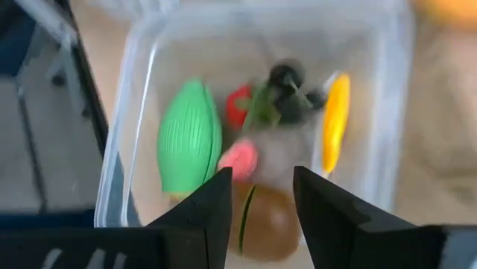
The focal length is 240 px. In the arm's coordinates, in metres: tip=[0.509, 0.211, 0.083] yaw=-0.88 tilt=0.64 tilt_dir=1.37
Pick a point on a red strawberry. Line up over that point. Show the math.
Red strawberry: at (239, 99)
Where the gripper would land: (301, 172)
Error right in the image ~ -0.046 m
Error up in the image ~ 0.057 m
Image right, in the arm's axes = (cos(yaw), sin(yaw)) = (cos(-0.88), sin(-0.88)) = (0.637, -0.771)
Image up, in the arm's axes = (-sin(yaw), cos(yaw)) = (0.771, 0.637)
Move = error right * image right + error up * image up = -0.046 * (0.637, -0.771) + 0.057 * (0.771, 0.637) = (0.015, 0.072) m
Target = tip + move = (0.509, 0.211) + (0.015, 0.072) = (0.524, 0.283) m
Distance to move = sqrt(0.015**2 + 0.072**2) = 0.074 m
Lined up before the move (within 0.02 m)? 0.074 >= 0.02, so no
